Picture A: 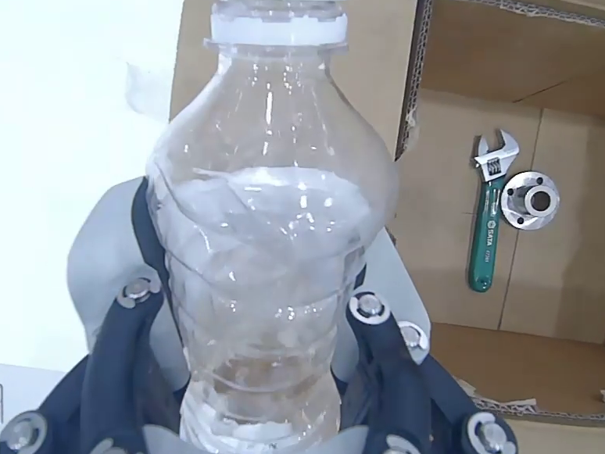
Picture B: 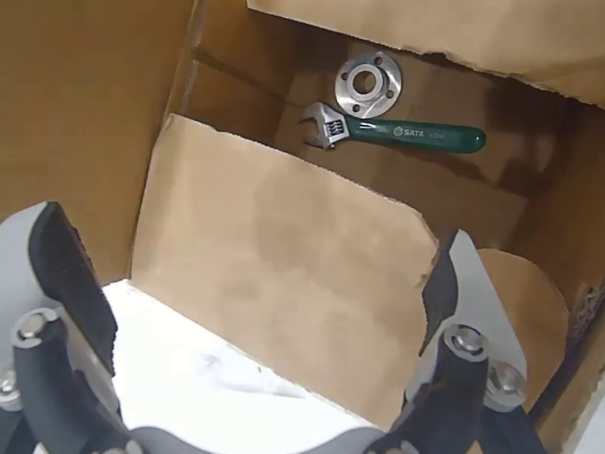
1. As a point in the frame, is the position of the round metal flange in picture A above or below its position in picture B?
Below
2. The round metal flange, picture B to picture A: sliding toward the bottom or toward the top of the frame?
Toward the bottom
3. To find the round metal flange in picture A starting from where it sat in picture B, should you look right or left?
Right
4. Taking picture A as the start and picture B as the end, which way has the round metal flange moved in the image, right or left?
Left
